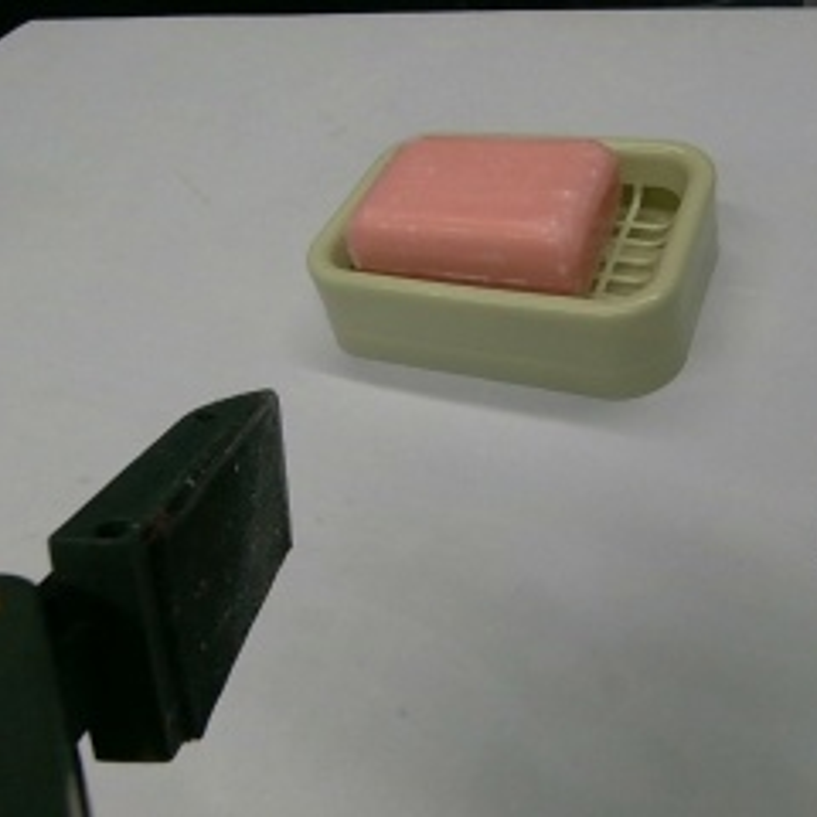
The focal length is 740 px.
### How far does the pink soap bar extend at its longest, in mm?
76

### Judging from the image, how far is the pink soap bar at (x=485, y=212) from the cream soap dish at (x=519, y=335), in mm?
37

